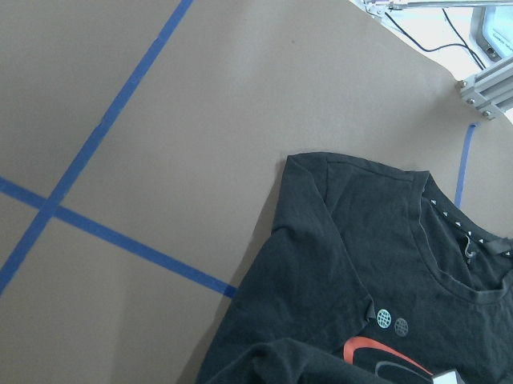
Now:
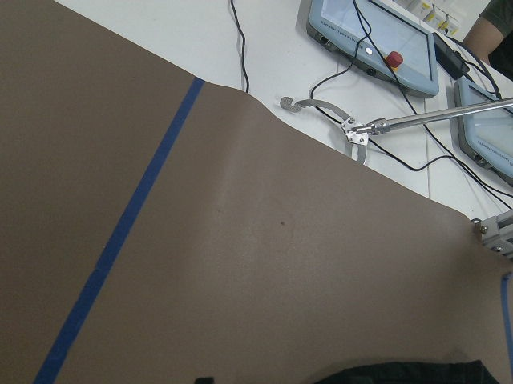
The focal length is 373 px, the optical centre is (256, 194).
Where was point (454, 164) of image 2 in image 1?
[465, 52]
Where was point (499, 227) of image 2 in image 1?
[476, 81]
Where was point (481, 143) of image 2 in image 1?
[496, 36]
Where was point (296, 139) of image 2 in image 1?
out of view
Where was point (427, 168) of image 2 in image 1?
[438, 51]
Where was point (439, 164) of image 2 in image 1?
[451, 50]
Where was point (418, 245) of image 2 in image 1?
[402, 84]
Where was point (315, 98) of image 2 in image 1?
out of view
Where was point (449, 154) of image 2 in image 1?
[463, 43]
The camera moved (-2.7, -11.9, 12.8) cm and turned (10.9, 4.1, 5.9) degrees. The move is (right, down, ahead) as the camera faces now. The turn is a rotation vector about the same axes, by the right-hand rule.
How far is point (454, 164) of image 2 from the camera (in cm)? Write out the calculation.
Match in image 1: (465, 52)
Lens distortion: small
Without the rotation = (465, 52) rotated by (-10.9, -4.1, -5.9) degrees = (410, 115)
Shift in y = 115 - 164 = -49 px
Pixels from centre = 115 - 194 = -79 px
Depth = (focal length * move down - pixels from centre * move ahead) / shift = (373 * (-11.9) - (-79) * 12.8) / (-49) = (-4438.7 - (-1011.2)) / (-49) = -3427.5 / (-49) = 69.9 cm
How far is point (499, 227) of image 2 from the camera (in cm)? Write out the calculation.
Match in image 1: (476, 81)
Lens distortion: small
Without the rotation = (476, 81) rotated by (-10.9, -4.1, -5.9) degrees = (425, 139)
Shift in y = 139 - 227 = -88 px
Pixels from centre = 139 - 194 = -55 px
Depth = (focal length * move down - pixels from centre * move ahead) / shift = (373 * (-11.9) - (-55) * 12.8) / (-88) = (-4438.7 - (-704)) / (-88) = -3734.7 / (-88) = 42.4 cm
